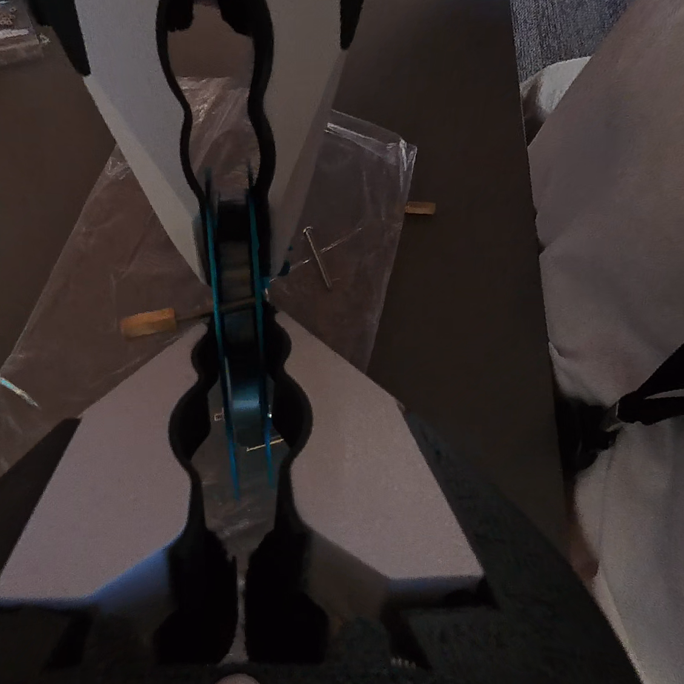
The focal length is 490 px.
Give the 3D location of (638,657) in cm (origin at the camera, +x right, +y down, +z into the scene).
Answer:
(10.3, 11.4, 19.4)

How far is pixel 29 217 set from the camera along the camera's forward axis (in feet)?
0.821

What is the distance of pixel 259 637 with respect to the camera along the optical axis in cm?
19.5

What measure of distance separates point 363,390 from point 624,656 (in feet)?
0.187

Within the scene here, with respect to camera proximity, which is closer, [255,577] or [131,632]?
[131,632]

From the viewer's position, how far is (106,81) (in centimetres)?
11.8

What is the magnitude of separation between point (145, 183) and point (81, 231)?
0.148m

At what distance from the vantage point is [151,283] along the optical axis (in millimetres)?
248

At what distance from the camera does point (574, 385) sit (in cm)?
25.0

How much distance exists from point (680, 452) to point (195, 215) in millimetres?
184

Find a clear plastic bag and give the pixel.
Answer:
(106,276)

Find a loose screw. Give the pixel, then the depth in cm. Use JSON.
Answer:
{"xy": [317, 257], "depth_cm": 26.9}

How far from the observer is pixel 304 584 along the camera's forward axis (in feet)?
0.238

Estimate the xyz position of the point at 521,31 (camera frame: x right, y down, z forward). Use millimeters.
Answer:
(454, -836, 1494)

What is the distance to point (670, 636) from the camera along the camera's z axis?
184 mm

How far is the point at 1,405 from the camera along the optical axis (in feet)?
0.690

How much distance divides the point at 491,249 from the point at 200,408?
22.6 cm
